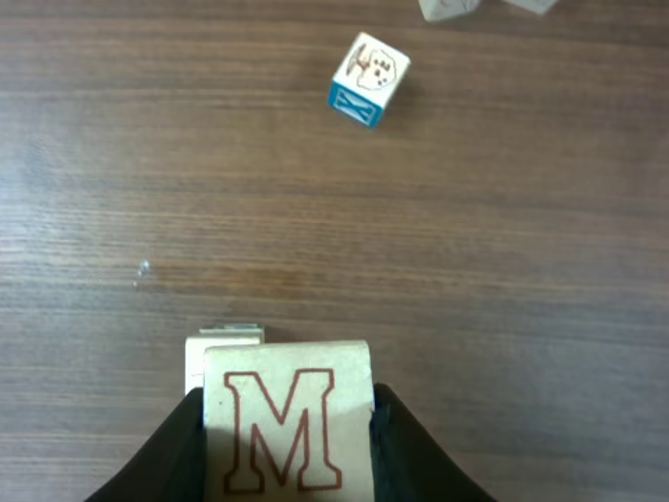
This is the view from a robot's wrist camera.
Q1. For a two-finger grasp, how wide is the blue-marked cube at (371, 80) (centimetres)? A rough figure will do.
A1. 3 cm

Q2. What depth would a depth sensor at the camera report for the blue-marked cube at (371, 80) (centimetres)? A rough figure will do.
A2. 23 cm

